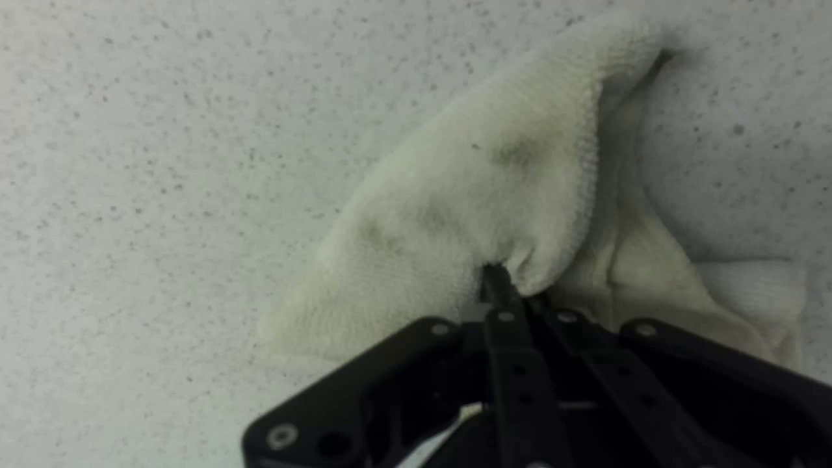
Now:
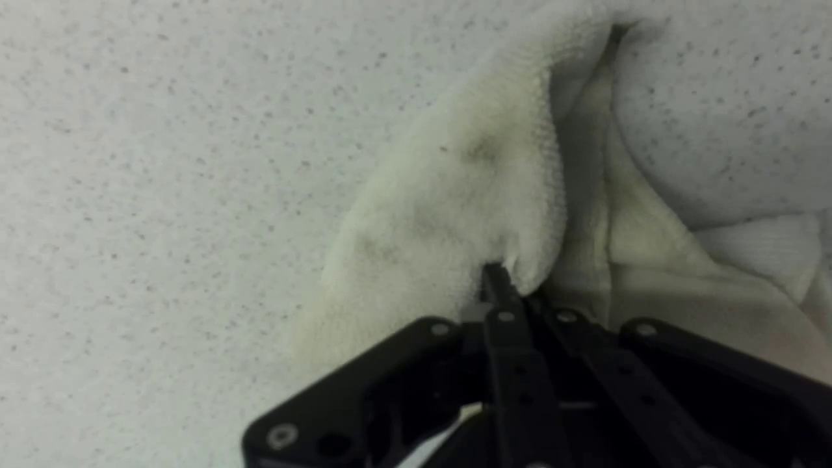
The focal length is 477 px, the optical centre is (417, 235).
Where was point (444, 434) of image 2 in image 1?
on the gripper
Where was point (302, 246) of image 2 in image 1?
[112, 138]
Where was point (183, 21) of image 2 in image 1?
out of view
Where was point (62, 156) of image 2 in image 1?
out of view
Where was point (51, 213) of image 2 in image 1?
out of view
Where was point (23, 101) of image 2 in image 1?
out of view
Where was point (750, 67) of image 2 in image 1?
out of view
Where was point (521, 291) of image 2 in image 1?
on the gripper
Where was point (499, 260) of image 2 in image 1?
moved
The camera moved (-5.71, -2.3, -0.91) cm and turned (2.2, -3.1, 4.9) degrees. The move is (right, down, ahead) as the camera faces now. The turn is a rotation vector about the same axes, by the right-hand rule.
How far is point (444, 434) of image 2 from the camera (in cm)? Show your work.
In image 1: it moves with the camera, so can't triangulate
Depth ≈ 12.0 cm
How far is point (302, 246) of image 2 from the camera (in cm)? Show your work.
In image 1: (112, 138)
Lens distortion: small
Without the rotation = (112, 138) rotated by (-2.2, 3.1, -4.9) degrees = (143, 184)
Disparity in x = 143 - 302 = -159 px
Pixels from centre = 143 - 417 = -274 px
Depth = (focal length * move right - pixels from centre * move ahead) / disparity = (477 * (-5.71) - (-274) * (-0.91)) / (-159) = (-2723.67 - 249.34) / (-159) = -2973.01 / (-159) = 18.7 cm
